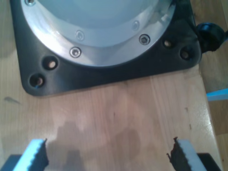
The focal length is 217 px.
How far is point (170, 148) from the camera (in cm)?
17.8
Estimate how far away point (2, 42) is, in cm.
18.2
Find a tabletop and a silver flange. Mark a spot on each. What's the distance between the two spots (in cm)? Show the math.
Tabletop: at (121, 118), depth ≈ 17.9 cm
Silver flange: at (100, 32), depth ≈ 11.4 cm
Offset in the image plane ≈ 5.6 cm
Depth offset = 17.9 − 11.4 = 6.5 cm
Straight-line distance = √(offset in the image plane² + depth offset²) = √(5.6² + 6.5²) = 8.6 cm
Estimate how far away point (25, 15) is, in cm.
16.4
